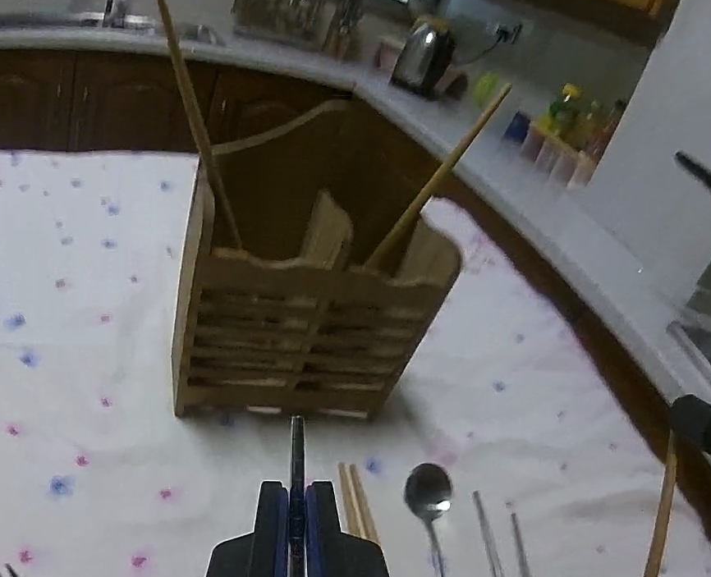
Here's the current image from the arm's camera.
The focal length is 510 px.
In this image, the depth of pixel <543, 320> is roughly 23in.
Comparing pixel <682, 273> with pixel <362, 112>, the nearer to the camera is pixel <682, 273>.
Measured point to point, pixel <362, 112> and pixel <513, 305> are 33in apart.
